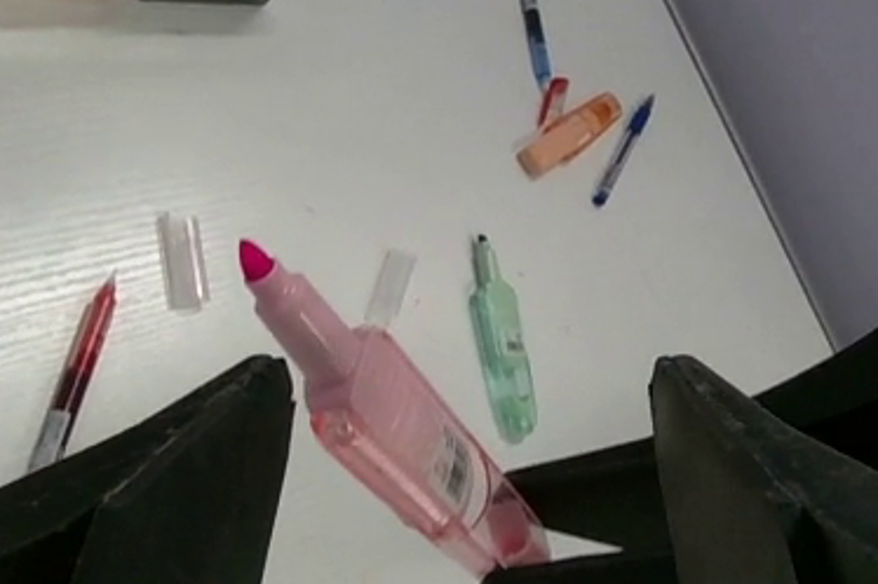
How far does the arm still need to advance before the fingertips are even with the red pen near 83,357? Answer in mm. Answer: About 119 millimetres.
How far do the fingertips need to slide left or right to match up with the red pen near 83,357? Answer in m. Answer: 0.159 metres to the left.
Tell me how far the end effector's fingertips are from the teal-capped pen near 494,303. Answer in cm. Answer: About 36.4 centimetres.
